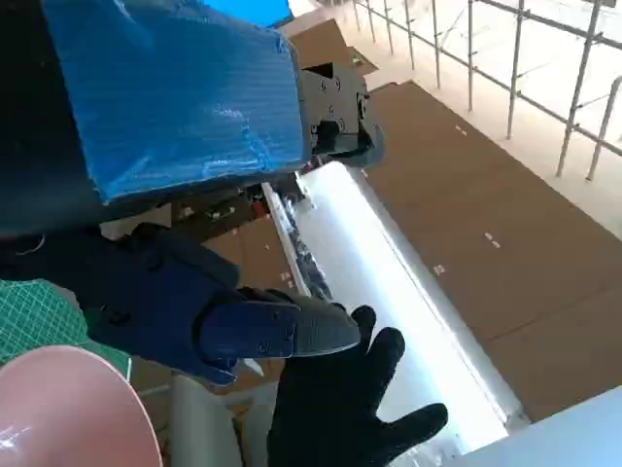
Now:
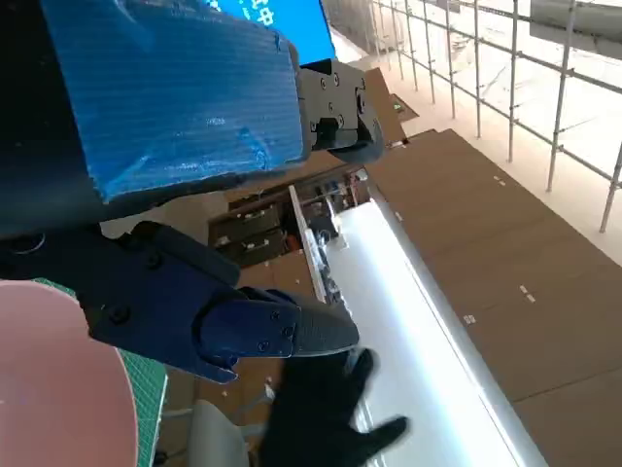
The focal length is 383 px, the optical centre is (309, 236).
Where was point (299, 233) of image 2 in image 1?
[266, 199]
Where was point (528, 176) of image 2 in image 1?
[488, 124]
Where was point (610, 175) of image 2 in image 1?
[566, 118]
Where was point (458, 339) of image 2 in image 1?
[429, 289]
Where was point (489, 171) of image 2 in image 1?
[451, 122]
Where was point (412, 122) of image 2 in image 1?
[372, 75]
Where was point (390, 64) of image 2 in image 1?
[345, 15]
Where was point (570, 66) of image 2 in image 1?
[526, 7]
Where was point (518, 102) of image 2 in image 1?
[476, 49]
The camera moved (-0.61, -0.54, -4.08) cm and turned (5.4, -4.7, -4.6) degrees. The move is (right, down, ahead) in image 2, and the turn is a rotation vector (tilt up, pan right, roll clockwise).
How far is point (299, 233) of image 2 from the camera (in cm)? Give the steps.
Same point in image 1: (266, 199)
Lens distortion: small
Without the rotation = (266, 199) rotated by (-5.4, 4.7, 4.6) degrees = (299, 233)
Parallax in x = 299 - 299 = 0 px, too small to triangulate
Depth ≈ 290.1 cm
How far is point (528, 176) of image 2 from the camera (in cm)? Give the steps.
Same point in image 1: (488, 124)
Lens distortion: small
Without the rotation = (488, 124) rotated by (-5.4, 4.7, 4.6) degrees = (531, 174)
Parallax in x = 531 - 528 = 3 px, too small to triangulate
Depth ≈ 305.4 cm
